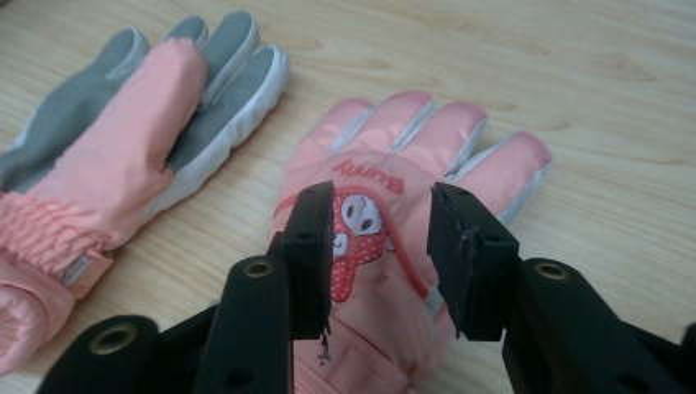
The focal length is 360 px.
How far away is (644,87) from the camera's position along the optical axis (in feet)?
0.756

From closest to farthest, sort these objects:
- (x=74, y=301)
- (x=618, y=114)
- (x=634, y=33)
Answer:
1. (x=74, y=301)
2. (x=618, y=114)
3. (x=634, y=33)

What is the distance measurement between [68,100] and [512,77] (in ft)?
0.853

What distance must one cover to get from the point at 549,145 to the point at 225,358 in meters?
0.217

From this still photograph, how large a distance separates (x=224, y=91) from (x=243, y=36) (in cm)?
3.5

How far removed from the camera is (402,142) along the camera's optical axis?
174 millimetres

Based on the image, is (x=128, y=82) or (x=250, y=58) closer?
(x=128, y=82)

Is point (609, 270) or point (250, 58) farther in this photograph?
point (250, 58)

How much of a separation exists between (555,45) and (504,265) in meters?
0.241

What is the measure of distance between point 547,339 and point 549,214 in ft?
0.509

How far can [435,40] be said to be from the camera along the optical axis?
249 millimetres

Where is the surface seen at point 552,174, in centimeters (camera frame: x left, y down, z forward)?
(-11.6, -1.2, 20.1)

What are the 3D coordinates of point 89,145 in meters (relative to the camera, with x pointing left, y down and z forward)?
(0.112, -0.022, 0.154)

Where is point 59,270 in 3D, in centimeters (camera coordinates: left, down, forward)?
(11.6, 3.0, 14.3)

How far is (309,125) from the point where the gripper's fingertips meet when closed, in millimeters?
118

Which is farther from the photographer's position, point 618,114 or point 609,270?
point 618,114

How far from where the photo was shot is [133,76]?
0.166 m

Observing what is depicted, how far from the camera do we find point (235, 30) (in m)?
0.203

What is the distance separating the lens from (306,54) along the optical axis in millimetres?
242

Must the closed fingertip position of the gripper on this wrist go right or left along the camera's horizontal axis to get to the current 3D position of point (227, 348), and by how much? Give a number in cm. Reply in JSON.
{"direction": "left", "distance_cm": 2.6}

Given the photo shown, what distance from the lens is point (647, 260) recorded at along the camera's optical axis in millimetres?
179

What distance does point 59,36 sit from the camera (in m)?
0.249

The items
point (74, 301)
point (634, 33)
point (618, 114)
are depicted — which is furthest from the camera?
point (634, 33)

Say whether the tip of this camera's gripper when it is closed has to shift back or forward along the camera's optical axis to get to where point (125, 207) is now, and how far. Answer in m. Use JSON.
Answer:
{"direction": "forward", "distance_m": 0.041}

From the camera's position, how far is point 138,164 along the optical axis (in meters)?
0.153

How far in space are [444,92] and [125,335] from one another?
8.51 inches

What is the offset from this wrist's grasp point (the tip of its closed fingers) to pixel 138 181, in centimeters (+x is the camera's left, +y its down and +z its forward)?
(9.9, -1.3, 4.1)
